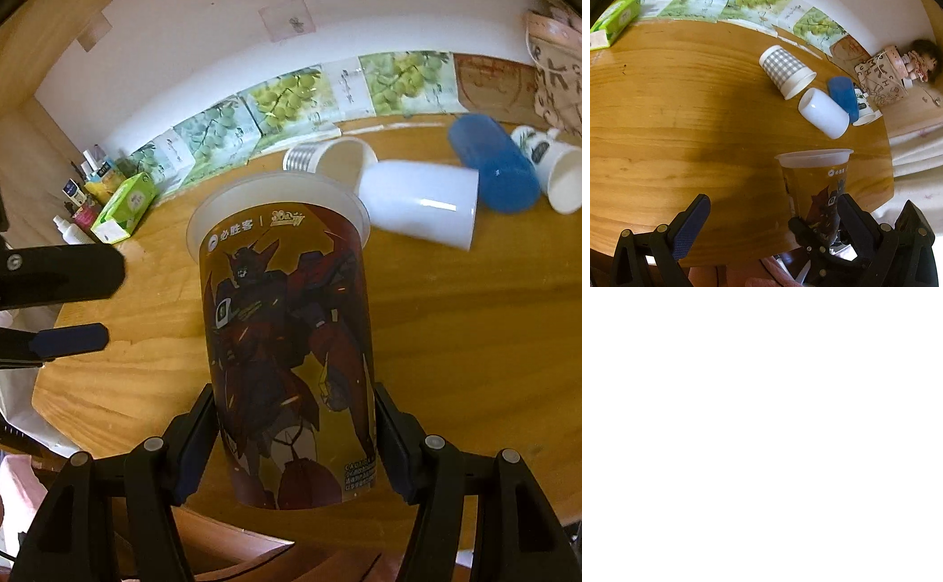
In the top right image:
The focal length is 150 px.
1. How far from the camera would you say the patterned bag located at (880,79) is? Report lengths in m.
I'd estimate 0.392 m.
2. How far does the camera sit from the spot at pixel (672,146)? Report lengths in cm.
Looks like 16.7 cm.
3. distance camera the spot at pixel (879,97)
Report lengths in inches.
Somewhere near 18.2 in.
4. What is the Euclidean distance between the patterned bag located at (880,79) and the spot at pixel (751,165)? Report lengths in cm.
Around 52.4 cm.
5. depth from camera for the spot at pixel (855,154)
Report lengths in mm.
342 mm.
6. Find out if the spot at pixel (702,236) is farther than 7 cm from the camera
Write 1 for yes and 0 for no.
1
